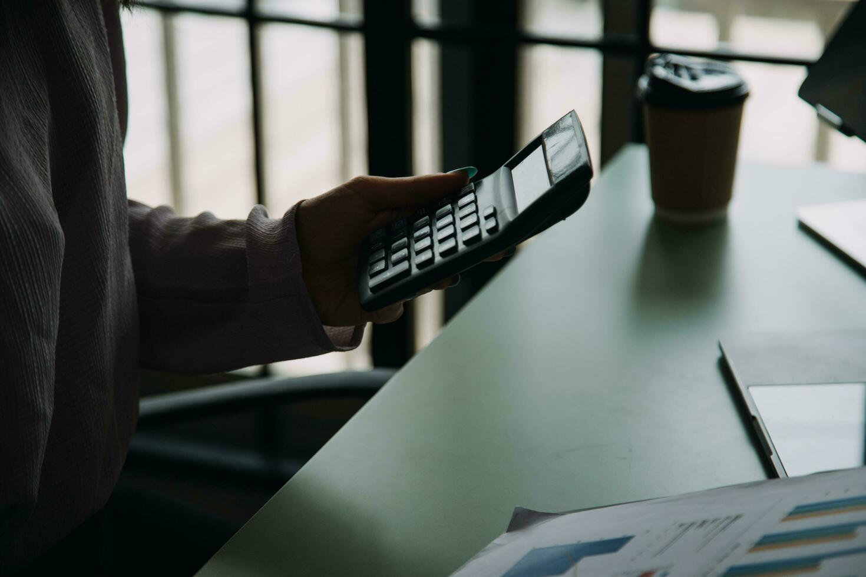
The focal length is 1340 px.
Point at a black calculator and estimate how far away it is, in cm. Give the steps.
Location: (479, 217)
Edges: (359, 291), (588, 151)
Size in pixels = √((588 − 359)² + (291 − 151)²) = 268 px
Actual size ≈ 17.0 cm
Distance = focal length × actual size ÷ size in pixels = 1340 × 17.0 ÷ 268 = 85.0 cm
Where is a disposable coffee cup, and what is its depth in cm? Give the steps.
Location: (691, 135)
Edges: (687, 57), (694, 223)
Size in pixels = √((694 − 687)² + (223 − 57)²) = 166 px
Actual size ≈ 13.6 cm
Distance = focal length × actual size ÷ size in pixels = 1340 × 13.6 ÷ 166 = 109.8 cm
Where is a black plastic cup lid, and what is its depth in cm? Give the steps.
Location: (690, 83)
Edges: (638, 79), (748, 88)
Size in pixels = √((748 − 638)² + (88 − 79)²) = 110 px
Actual size ≈ 9.0 cm
Distance = focal length × actual size ÷ size in pixels = 1340 × 9.0 ÷ 110 = 109.6 cm
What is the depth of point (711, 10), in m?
1.525
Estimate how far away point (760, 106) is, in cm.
157.6
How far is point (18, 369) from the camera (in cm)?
78.7
